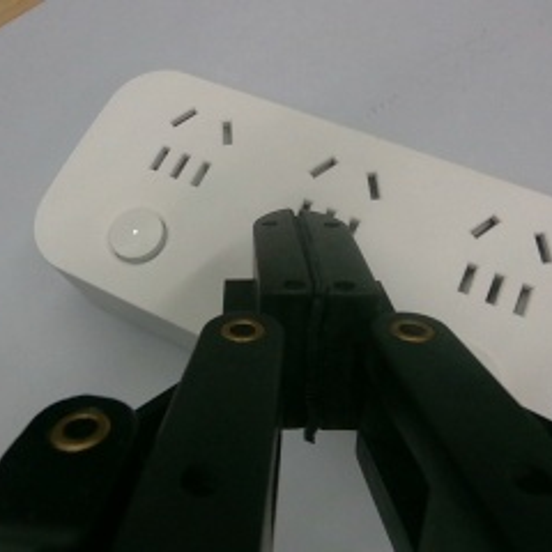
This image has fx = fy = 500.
| the round button located at (139, 235) z distance from camera | 13 centimetres |
